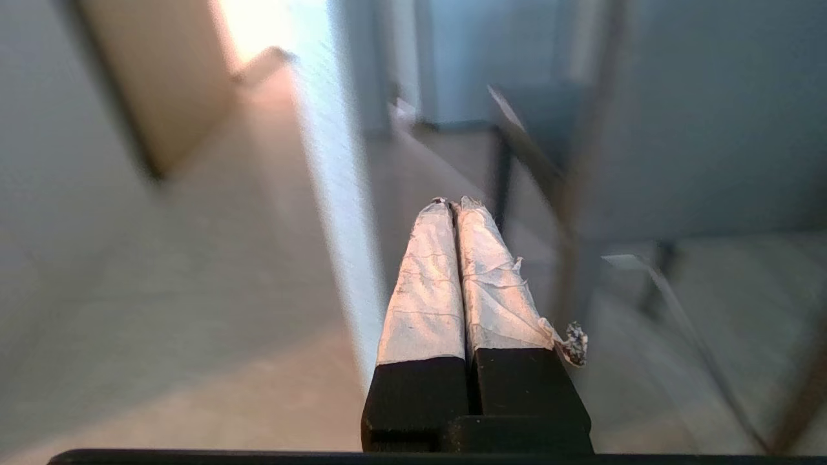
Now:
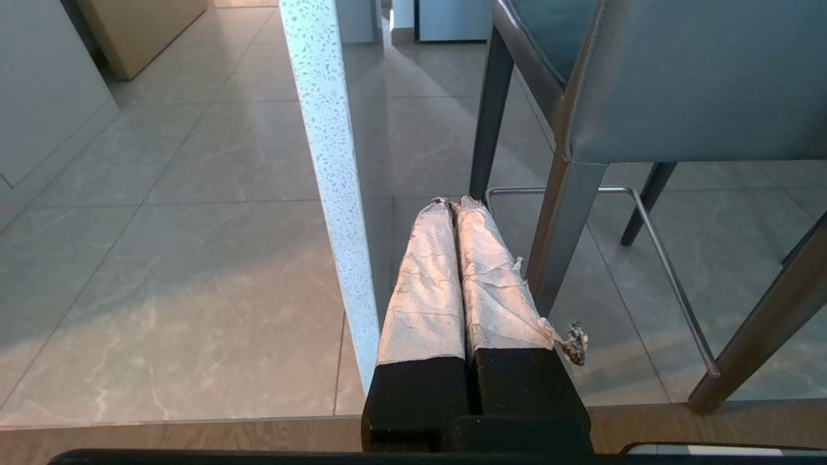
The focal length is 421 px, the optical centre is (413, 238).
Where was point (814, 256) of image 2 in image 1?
out of view
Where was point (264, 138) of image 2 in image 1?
[286, 224]
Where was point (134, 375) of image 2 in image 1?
out of view
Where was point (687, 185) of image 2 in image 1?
[701, 249]
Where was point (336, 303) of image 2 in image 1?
[358, 386]
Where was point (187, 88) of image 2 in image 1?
[216, 181]
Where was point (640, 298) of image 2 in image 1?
[667, 368]
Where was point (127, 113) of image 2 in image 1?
[160, 206]
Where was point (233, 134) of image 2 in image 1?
[257, 221]
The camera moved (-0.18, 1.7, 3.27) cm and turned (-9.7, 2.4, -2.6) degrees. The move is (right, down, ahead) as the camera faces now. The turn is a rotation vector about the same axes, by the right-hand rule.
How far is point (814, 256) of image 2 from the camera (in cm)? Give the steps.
Match in image 1: out of view, so can't triangulate
Estimated depth ≈ 49.9 cm
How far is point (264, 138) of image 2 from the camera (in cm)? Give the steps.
Match in image 1: (286, 224)
Lens distortion: small
Without the rotation = (286, 224) rotated by (9.7, -2.4, 2.6) degrees = (266, 144)
Parallax in y = 144 − 138 = 6 px, too small to triangulate
Estimated depth ≈ 144.4 cm
